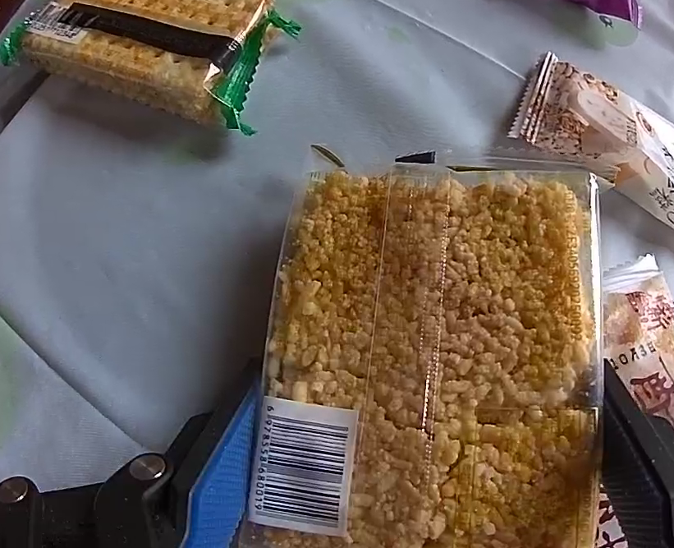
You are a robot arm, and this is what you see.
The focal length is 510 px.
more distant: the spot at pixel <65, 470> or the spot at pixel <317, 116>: the spot at pixel <317, 116>
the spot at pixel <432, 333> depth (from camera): 102 mm
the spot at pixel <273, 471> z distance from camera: 98 mm
